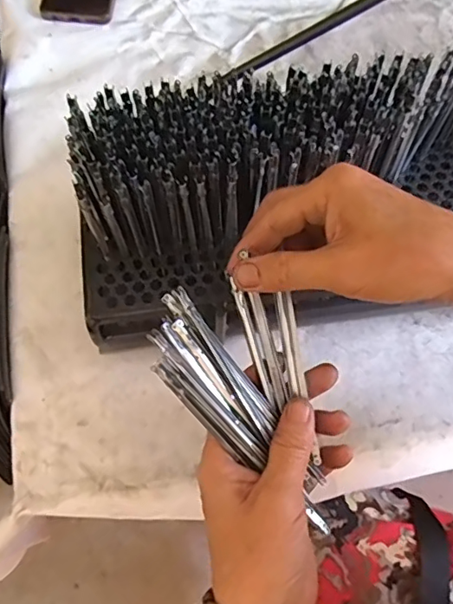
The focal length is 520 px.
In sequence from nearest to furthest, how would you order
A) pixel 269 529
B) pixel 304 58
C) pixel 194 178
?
pixel 269 529
pixel 194 178
pixel 304 58

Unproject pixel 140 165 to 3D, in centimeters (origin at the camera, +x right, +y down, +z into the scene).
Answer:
(-5.1, -8.1, 30.6)

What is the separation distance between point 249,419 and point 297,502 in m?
0.050

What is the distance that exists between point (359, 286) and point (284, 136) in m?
0.111

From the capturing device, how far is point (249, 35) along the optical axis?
556 millimetres

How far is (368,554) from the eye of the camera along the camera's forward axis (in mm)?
403

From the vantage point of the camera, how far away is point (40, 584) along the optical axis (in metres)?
0.872

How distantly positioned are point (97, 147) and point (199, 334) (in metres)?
0.128

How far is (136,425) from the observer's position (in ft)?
1.285

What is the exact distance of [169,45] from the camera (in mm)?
546

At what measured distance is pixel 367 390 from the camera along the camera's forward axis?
16.01 inches

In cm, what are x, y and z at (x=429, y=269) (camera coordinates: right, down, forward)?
(9.4, -1.5, 24.6)

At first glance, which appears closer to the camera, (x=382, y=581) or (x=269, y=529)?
(x=269, y=529)

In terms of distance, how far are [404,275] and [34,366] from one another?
0.952 ft

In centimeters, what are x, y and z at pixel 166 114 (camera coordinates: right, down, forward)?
(-3.7, -11.7, 32.3)

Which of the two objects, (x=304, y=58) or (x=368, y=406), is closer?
(x=368, y=406)

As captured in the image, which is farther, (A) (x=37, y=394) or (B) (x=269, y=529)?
(A) (x=37, y=394)

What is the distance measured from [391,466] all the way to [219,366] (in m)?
0.172

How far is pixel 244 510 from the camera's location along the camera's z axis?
0.858ft

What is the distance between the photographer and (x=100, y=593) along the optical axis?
87.8 cm

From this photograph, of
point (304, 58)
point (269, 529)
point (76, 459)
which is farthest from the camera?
point (304, 58)

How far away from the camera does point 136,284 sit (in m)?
0.351

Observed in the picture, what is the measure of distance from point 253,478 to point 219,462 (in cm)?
2.0
